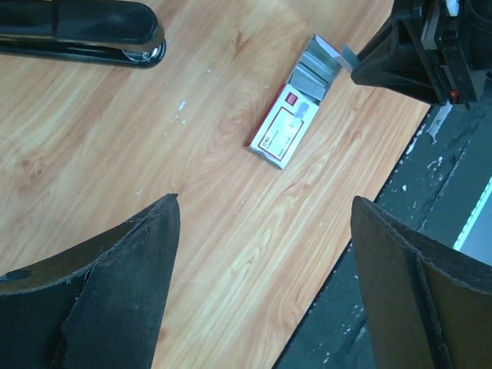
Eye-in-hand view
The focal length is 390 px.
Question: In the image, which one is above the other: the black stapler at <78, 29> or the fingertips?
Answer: The black stapler at <78, 29> appears above the fingertips in the image.

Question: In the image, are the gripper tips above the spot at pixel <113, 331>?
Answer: Yes.

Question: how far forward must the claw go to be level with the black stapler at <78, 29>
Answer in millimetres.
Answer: That'd be 133 mm.

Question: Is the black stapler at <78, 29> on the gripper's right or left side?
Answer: Left, I think.

